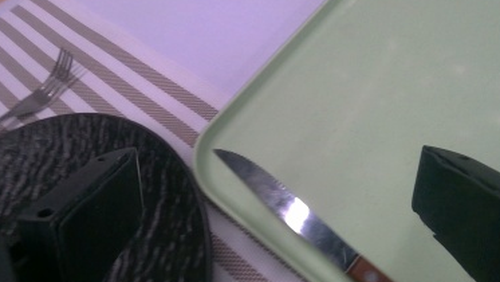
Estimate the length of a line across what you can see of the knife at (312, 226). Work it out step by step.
Real size ≈ 1.4 cm
Endpoints: (303, 237), (319, 219)
Size in the image = sqrt((319 - 303)^2 + (237 - 219)^2) = 24 px
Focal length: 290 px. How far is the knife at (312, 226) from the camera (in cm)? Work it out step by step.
Depth = focal length * real size / size in the image = 290 * 1.4 / 24 = 16.9 cm
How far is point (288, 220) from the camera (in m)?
0.165
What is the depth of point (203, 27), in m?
0.260
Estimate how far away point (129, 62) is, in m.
0.251
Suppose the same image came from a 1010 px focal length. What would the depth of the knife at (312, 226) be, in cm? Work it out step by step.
Depth = focal length * real size / size in the image = 1010 * 1.4 / 24 = 58.9 cm
